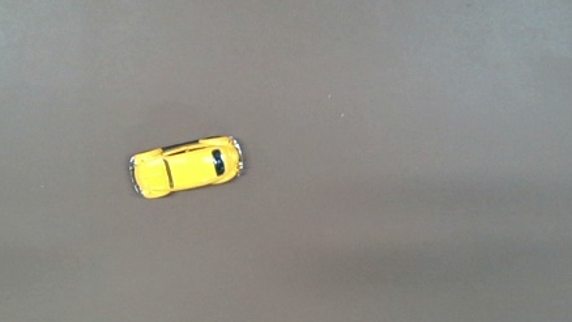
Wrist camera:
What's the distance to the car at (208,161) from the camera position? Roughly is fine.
48 cm
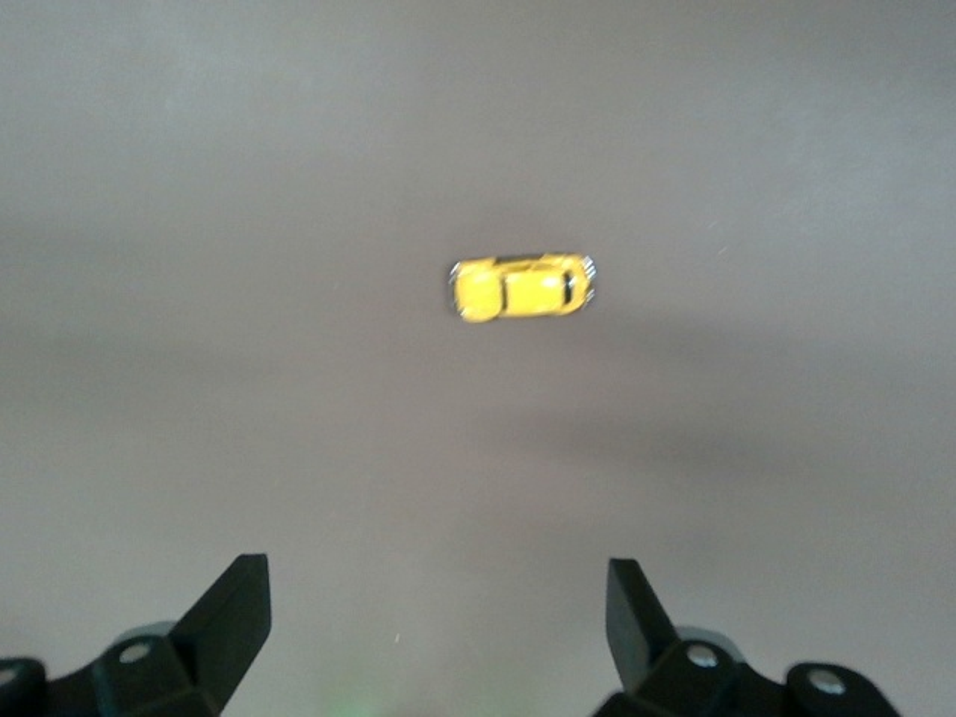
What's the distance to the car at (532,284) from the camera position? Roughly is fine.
44 cm
